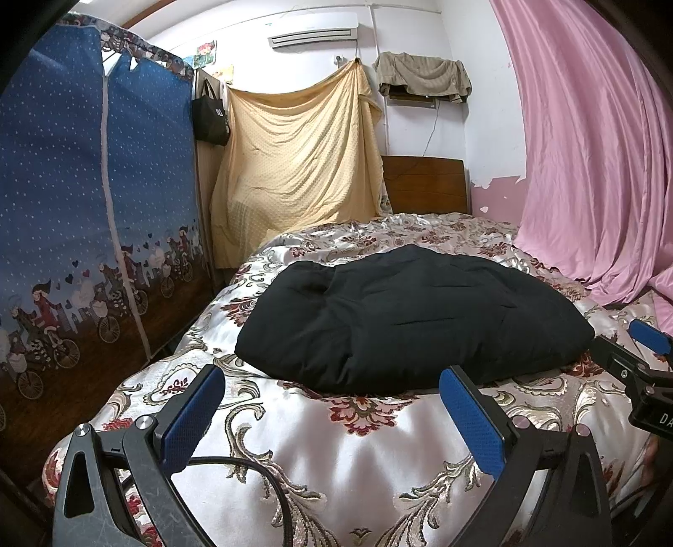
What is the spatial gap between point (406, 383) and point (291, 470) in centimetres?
16.7

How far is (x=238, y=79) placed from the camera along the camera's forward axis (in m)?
1.576

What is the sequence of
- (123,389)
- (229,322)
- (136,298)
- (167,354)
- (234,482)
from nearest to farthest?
(234,482) → (123,389) → (229,322) → (136,298) → (167,354)

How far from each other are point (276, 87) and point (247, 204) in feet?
3.769

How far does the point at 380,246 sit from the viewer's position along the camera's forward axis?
1022 millimetres

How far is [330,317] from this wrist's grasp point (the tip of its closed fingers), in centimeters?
18.7

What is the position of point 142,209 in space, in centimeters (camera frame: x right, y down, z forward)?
(-74.7, -32.6, 77.7)

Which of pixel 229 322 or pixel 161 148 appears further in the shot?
pixel 161 148

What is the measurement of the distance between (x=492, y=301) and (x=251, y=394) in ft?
1.047

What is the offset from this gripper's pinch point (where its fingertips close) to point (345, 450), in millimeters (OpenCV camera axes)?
(8, 74, 24)

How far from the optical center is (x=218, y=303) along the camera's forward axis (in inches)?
21.10

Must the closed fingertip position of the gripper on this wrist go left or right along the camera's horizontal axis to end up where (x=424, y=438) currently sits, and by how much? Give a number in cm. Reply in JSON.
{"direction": "right", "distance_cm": 6.9}

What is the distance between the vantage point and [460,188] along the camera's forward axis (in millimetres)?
1835

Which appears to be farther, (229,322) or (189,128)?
(189,128)

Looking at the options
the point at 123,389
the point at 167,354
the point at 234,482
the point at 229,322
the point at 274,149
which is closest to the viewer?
the point at 234,482

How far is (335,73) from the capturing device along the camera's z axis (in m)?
1.522

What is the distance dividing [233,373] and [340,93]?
209.0cm

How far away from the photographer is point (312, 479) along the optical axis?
0.130 m

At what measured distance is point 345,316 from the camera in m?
0.319

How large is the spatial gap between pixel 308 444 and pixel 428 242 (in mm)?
1054

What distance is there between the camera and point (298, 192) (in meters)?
1.518

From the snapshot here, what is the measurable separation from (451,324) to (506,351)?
84 millimetres

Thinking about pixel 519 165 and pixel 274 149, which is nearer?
pixel 519 165

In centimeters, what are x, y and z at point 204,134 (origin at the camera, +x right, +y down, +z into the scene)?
(-76.9, -94.2, 119.2)

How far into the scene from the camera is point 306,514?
10.9cm

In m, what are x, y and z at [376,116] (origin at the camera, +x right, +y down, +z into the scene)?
(0.342, -1.415, 1.719)

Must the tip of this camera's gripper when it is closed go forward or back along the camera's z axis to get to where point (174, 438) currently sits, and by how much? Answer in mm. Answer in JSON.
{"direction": "back", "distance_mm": 68}
